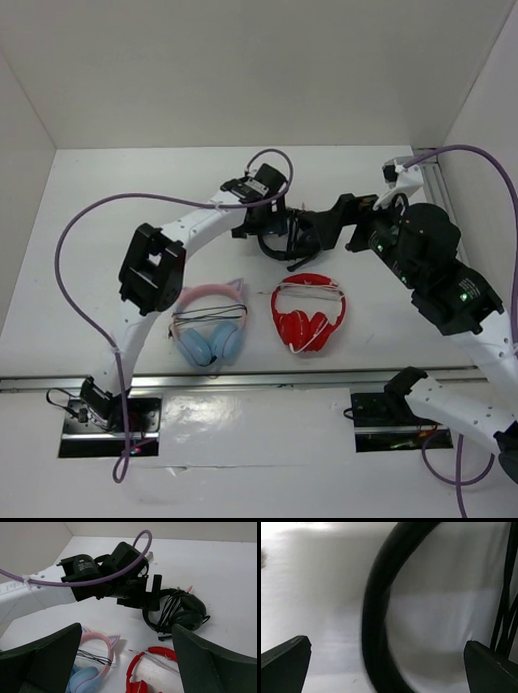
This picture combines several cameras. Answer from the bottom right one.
(1) How far does the hand have to reach forward to get level with the headband at x=375, y=617?
Solution: 0.3 inches
(2) How far apart sideways are the gripper tips and the headband at x=375, y=617, and in what direction?
Solution: 0.2 inches left
